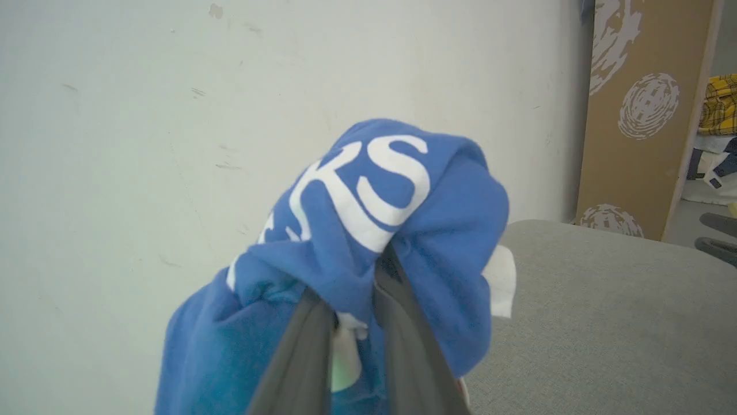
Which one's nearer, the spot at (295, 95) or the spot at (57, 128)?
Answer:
the spot at (57, 128)
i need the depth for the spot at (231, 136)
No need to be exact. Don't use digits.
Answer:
three hundred seventy-eight millimetres
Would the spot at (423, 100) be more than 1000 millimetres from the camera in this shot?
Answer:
no
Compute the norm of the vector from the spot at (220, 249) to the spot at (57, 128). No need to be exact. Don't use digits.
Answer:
two hundred twenty millimetres
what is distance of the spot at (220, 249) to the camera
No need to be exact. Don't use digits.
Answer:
three hundred ninety-nine millimetres
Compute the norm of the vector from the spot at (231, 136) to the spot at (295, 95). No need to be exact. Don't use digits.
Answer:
one hundred nine millimetres
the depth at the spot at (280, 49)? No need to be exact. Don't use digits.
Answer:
three hundred eighty-seven millimetres
